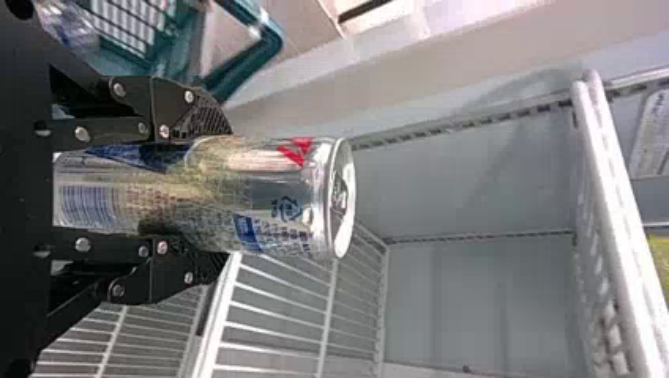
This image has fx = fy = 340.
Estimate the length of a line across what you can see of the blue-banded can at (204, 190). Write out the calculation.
Actual size ≈ 5.0 cm
Endpoints: (203, 249), (205, 137)
Size in the image = sqrt((205 - 203)^2 + (249 - 137)^2) = 112 px
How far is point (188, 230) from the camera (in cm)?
14.8
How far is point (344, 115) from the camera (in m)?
0.309
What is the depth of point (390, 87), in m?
0.271
